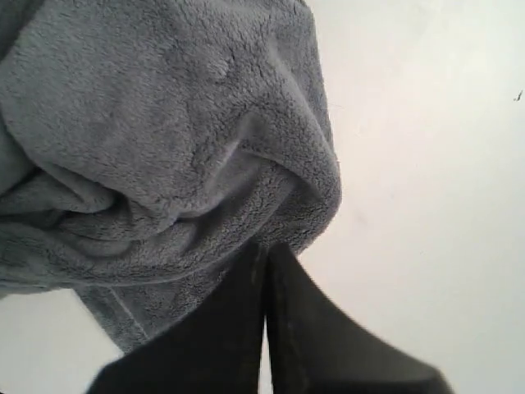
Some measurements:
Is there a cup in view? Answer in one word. No
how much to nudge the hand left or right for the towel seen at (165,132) 44 mm left
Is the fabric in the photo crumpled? Yes, it is bunched up with several folds.
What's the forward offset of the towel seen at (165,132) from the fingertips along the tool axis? 77 mm
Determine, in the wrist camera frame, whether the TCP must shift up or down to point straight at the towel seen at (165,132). up
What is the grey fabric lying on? A white surface
